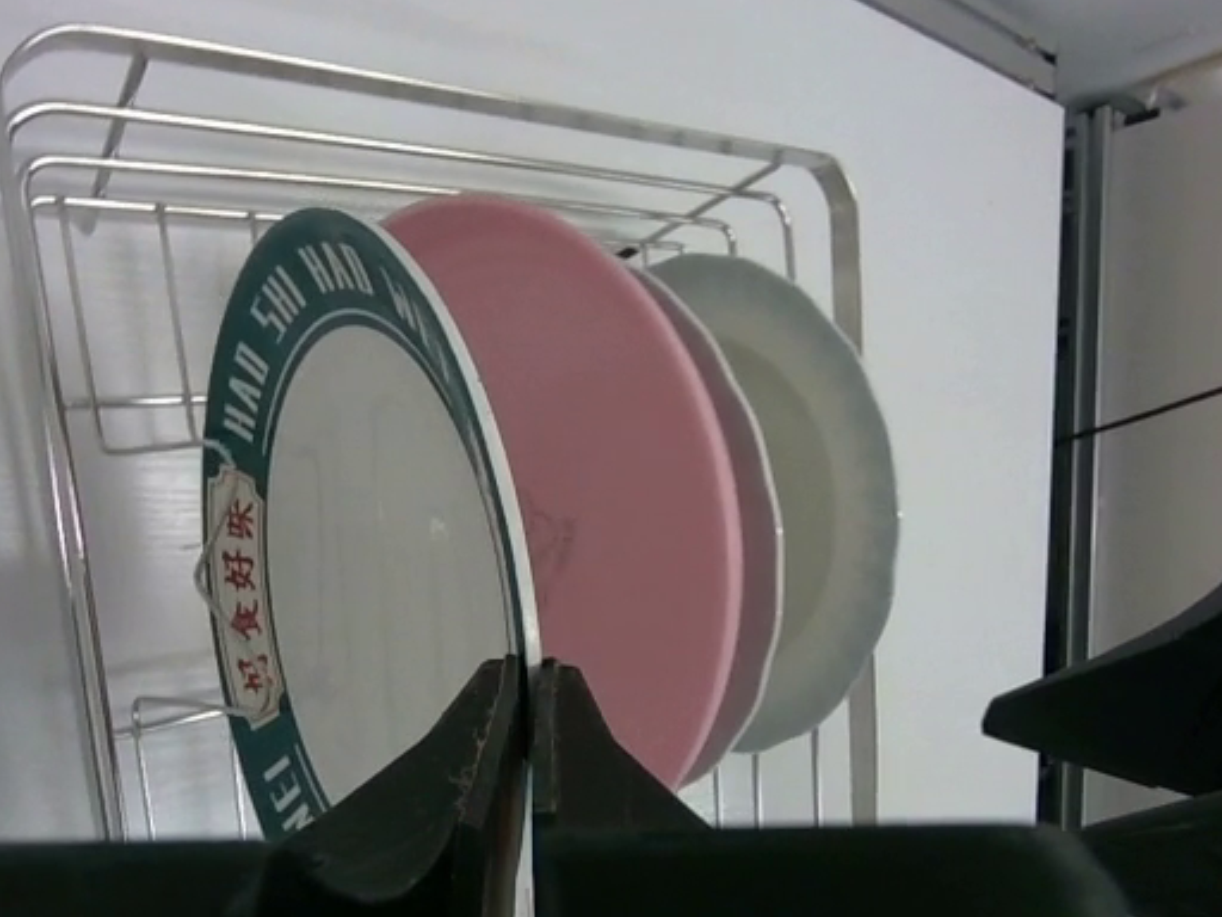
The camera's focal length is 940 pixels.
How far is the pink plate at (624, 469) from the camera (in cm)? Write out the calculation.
Real span ≈ 14.7 cm
Edges: (508, 203), (708, 738)
Apparent span = √((708 − 508)² + (738 − 203)²) = 571 px
Distance from the camera = focal length × real span / apparent span = 940 × 14.7 / 571 = 24.2 cm
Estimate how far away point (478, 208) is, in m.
0.25
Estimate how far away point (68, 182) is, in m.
0.31
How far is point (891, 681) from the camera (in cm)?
60.1
